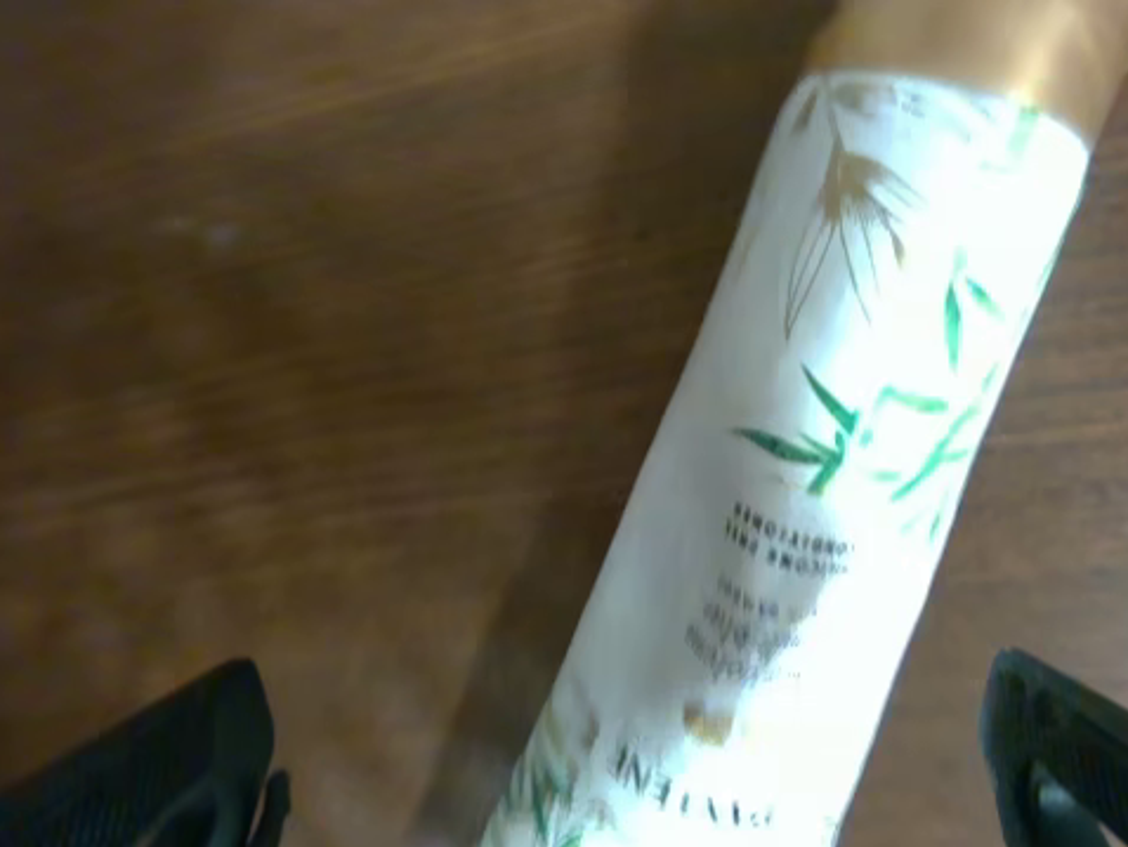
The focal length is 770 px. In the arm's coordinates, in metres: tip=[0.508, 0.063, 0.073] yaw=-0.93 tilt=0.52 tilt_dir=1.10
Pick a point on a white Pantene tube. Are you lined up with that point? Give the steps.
White Pantene tube: at (812, 579)
Going straight down, the gripper lands at: (712, 580)
Gap right in the image ≈ 0.023 m
Gap up in the image ≈ 0.010 m
Image right, in the arm's axes = (cos(yaw), sin(yaw)) = (cos(-0.93), sin(-0.93)) = (0.598, -0.802)
Image up, in the arm's axes = (-sin(yaw), cos(yaw)) = (0.802, 0.598)
Move = gap right × image right + gap up × image up = 0.023 × (0.598, -0.802) + 0.010 × (0.802, 0.598) = (0.022, -0.012) m
Goal = tip + move = (0.508, 0.063) + (0.022, -0.012) = (0.530, 0.051) m
Distance to move = √(0.022² + (-0.012)²) = 0.025 m
Lined up (within 0.02 m)? 0.025 ≥ 0.02, so no
